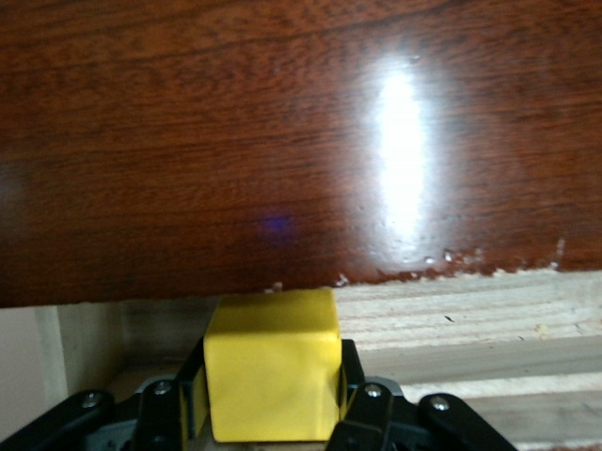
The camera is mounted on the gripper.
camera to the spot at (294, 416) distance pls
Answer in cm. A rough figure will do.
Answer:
approx. 14cm
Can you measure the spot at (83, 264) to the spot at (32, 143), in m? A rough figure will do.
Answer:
approx. 0.04m
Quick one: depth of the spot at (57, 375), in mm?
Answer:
approx. 148mm
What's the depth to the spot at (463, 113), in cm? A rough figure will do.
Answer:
approx. 11cm
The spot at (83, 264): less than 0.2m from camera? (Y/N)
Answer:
Y
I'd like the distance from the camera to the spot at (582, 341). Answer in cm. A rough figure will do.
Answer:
approx. 20cm
